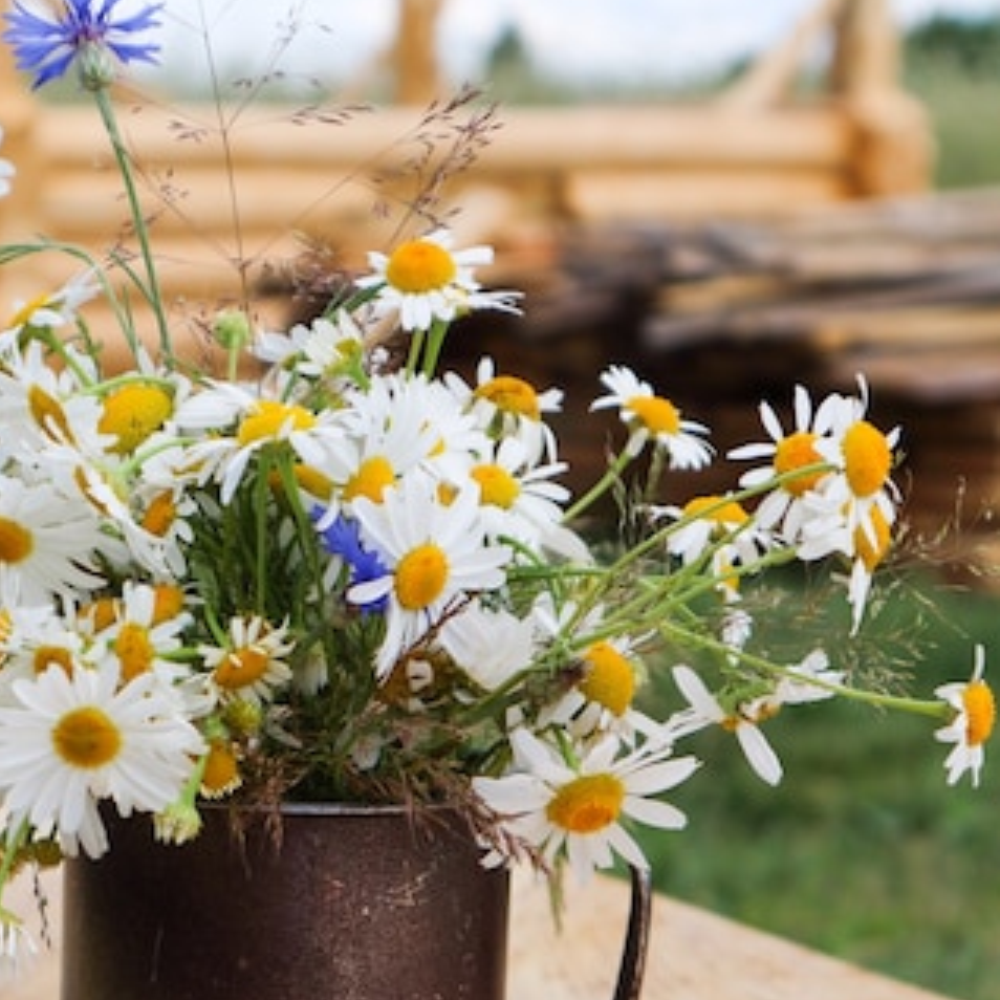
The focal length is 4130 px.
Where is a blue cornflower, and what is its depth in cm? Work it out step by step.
Location: (83, 29)
Edge pixels: (14, 51), (158, 7)
Size in the image = √((158 − 14)² + (51 − 7)²) = 151 px
Physical size ≈ 2.9 cm
Depth = focal length × physical size / size in the image = 4130 × 2.9 / 151 = 79.3 cm
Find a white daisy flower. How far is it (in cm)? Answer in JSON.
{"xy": [83, 750], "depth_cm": 73.4}
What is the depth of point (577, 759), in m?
0.764
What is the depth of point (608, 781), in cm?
75.9
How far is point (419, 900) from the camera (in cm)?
78.8
